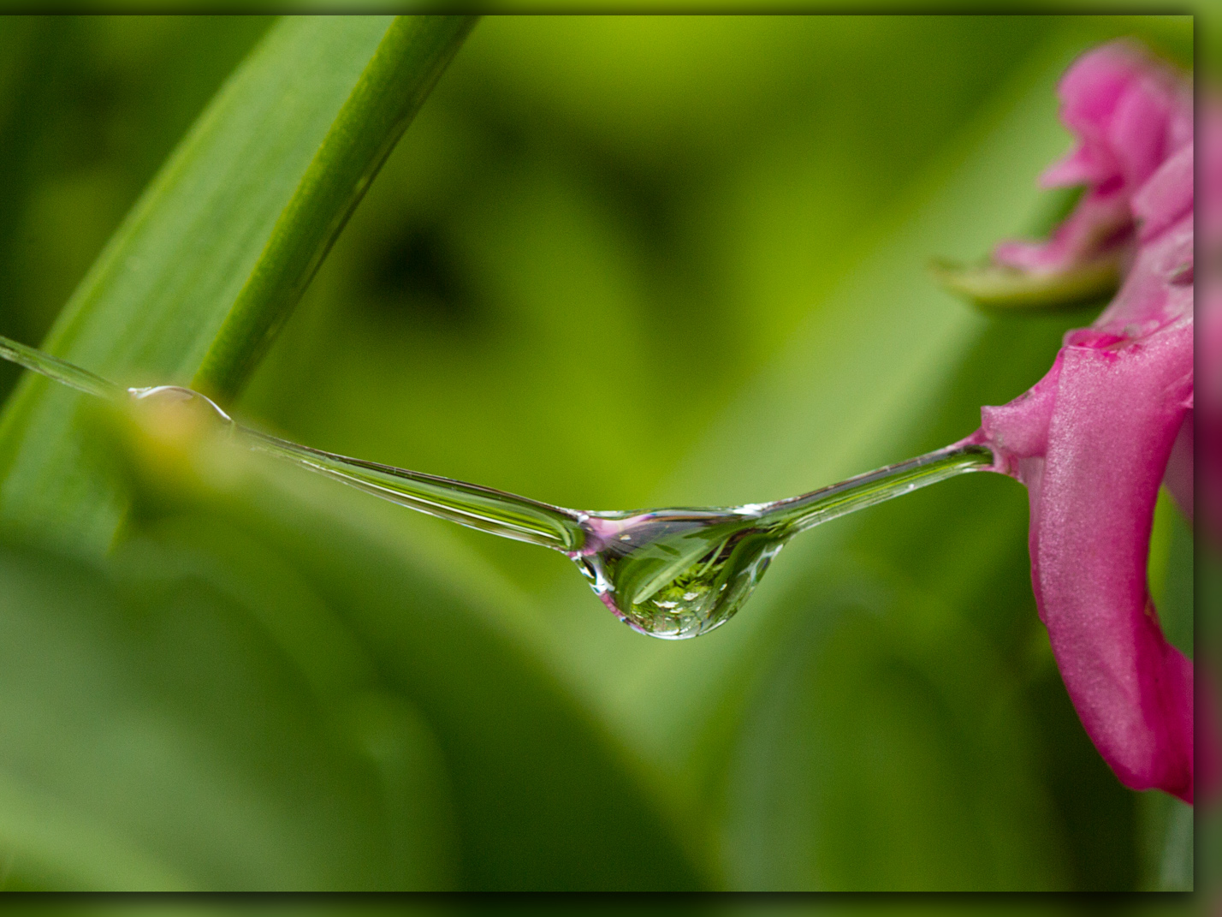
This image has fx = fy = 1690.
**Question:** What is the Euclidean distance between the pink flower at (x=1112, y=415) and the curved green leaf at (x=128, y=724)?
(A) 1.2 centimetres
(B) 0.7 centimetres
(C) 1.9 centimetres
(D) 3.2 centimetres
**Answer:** D

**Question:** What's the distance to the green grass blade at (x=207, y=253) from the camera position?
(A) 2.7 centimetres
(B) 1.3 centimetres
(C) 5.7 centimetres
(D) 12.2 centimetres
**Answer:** C

